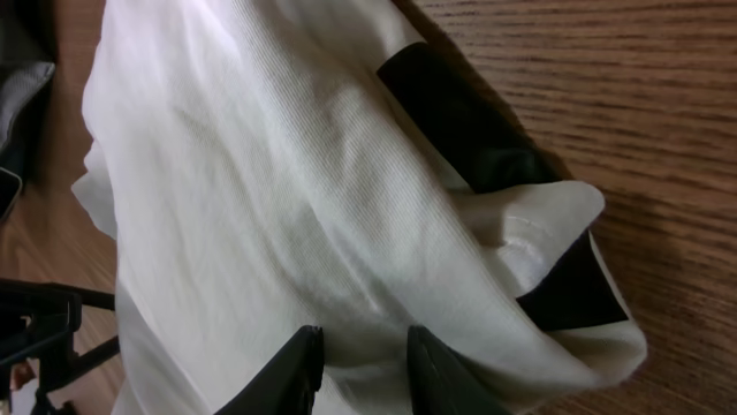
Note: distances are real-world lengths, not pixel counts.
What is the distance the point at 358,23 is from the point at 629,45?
0.070 m

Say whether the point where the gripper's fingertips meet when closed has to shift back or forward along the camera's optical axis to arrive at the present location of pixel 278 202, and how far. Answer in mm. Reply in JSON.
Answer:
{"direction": "forward", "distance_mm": 22}

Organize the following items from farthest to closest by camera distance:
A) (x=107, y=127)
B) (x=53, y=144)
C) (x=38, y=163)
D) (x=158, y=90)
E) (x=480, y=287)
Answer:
(x=38, y=163)
(x=53, y=144)
(x=107, y=127)
(x=158, y=90)
(x=480, y=287)

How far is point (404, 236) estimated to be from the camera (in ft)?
0.304

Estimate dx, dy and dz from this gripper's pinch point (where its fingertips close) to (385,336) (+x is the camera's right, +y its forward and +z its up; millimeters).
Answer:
(6, 9, -1)

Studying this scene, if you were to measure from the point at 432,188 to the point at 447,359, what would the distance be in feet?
0.124

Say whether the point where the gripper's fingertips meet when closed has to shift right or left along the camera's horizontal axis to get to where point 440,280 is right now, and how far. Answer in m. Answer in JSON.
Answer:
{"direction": "right", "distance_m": 0.018}

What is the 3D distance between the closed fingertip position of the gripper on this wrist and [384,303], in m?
0.012

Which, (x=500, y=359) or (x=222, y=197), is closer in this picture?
(x=500, y=359)

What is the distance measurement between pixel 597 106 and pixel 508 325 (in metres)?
0.055

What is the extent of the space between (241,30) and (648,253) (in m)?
0.119

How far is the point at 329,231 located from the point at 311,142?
0.025m

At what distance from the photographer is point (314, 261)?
0.364 ft

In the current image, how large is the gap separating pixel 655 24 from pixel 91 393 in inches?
19.52

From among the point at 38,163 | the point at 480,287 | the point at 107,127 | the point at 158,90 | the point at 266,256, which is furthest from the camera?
the point at 38,163

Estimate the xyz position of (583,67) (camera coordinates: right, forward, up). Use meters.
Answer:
(0.052, 0.087, 0.033)

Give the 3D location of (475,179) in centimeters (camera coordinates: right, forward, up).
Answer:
(2.9, 9.9, 0.7)

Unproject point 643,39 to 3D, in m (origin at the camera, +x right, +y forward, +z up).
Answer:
(0.060, 0.080, 0.036)

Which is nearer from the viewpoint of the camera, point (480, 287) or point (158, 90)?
point (480, 287)

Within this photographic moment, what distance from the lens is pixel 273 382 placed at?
2.47 inches

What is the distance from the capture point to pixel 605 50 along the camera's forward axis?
0.084 m

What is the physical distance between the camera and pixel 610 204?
0.286 ft

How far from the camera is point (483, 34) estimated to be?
100 millimetres

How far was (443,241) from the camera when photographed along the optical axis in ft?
0.287

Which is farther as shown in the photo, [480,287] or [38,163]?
[38,163]

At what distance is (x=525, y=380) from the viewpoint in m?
0.087

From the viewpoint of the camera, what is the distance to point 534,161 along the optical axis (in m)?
0.092
